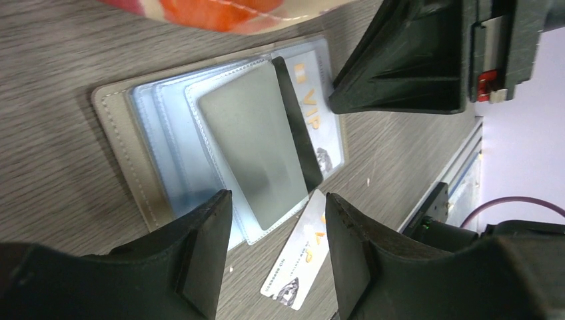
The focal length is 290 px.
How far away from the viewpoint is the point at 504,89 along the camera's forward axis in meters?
0.139

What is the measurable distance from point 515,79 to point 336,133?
0.110 meters

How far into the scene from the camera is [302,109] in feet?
0.604

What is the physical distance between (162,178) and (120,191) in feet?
0.063

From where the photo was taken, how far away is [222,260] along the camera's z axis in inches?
4.87

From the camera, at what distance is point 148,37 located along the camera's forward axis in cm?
12.5

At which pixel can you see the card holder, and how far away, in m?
[113,127], 0.121 m

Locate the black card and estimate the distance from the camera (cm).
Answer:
(296, 133), 18.3 cm

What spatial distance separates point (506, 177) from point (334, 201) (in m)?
0.605

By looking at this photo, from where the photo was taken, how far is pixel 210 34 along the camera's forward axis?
0.473 feet

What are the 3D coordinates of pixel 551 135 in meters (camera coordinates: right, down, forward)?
(0.452, -0.044, 0.479)

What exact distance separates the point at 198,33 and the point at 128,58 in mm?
36

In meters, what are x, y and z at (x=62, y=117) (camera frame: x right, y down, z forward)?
(-0.084, -0.017, 0.108)

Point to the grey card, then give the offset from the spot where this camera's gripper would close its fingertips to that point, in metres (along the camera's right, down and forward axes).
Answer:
(249, 150), offset (-0.016, -0.024, 0.011)

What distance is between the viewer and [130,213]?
0.429ft

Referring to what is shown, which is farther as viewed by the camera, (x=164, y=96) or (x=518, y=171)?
(x=518, y=171)

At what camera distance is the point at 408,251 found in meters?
0.069

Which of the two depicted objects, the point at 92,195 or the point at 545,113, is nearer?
the point at 92,195

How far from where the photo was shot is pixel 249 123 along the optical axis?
158 millimetres

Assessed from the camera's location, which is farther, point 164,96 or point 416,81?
point 416,81

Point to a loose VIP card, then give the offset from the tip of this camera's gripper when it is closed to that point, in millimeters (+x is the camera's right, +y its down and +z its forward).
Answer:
[300,260], offset (16, 58, 71)
